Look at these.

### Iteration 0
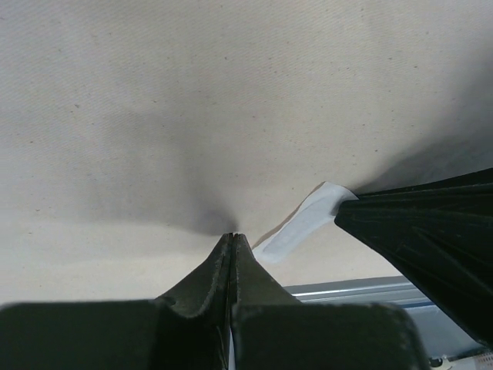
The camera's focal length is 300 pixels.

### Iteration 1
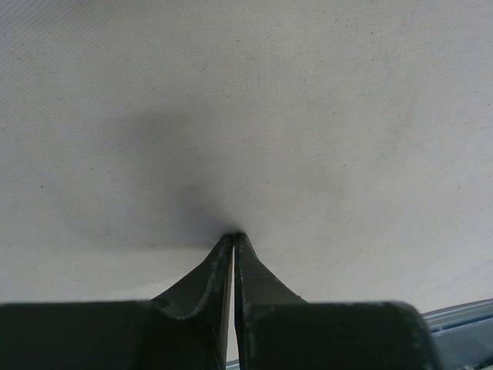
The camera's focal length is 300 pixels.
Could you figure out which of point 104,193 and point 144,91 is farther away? Point 104,193 is more distant.
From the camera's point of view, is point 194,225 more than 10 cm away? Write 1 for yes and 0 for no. 1
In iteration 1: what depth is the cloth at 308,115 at Roughly 10.2 cm from the viewpoint.
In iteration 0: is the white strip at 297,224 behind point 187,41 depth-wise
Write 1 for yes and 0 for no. 1
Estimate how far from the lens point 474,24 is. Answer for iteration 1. Point 474,24 sits about 9.1 cm away.
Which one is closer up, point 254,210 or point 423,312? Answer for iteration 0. Pretty sure it's point 254,210.
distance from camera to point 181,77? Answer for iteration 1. Somewhere near 8.5 cm.
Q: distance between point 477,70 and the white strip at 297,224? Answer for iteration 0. roughly 9.6 cm
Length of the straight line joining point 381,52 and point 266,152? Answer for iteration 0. Estimated: 5.1 cm.
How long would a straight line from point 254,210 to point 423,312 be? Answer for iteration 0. The distance is about 31.4 cm.
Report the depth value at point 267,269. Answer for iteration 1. Its depth is about 9.7 cm.
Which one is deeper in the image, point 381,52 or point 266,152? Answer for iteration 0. Point 266,152 is farther.
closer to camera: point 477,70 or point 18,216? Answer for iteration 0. The nearer one is point 477,70.
